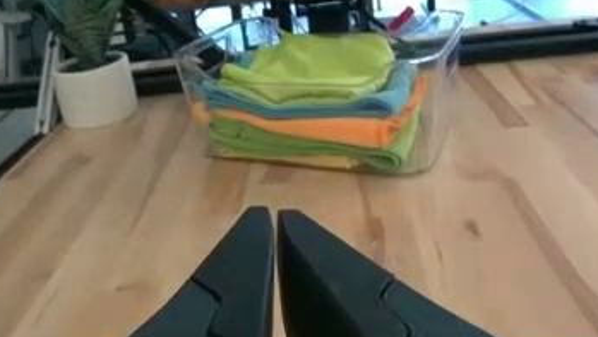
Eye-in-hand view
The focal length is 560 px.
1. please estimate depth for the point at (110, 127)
0.666m.
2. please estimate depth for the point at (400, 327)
0.065m.
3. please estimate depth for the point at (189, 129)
0.633m.
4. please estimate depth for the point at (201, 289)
0.071m.
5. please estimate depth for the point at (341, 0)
0.523m.
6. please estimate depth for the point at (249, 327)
0.063m.
